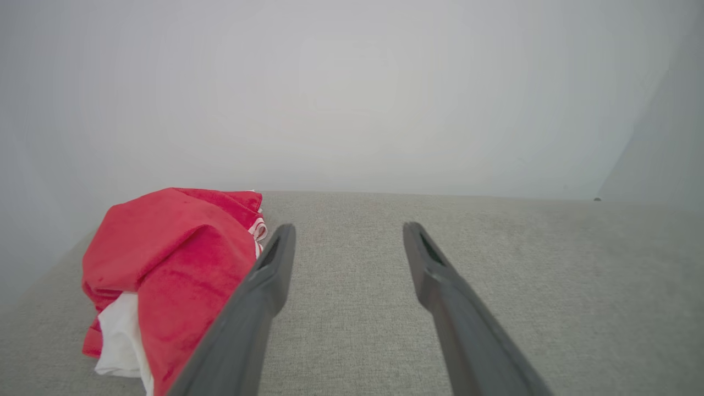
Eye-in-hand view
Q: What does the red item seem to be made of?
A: Soft fabric
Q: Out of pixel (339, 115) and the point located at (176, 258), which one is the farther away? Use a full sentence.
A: In terms of distance to the camera, between pixel (339, 115) and the point located at (176, 258) the larger belongs to pixel (339, 115).
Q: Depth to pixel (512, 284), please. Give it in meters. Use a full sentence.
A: The distance from the camera to pixel (512, 284) is 0.28 meters.
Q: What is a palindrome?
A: A palindrome is a word or phrase that reads the same forwards and backwards.
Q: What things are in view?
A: Red and white cloth, two gripper fingers
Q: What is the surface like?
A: Flat, grey and finely speckled
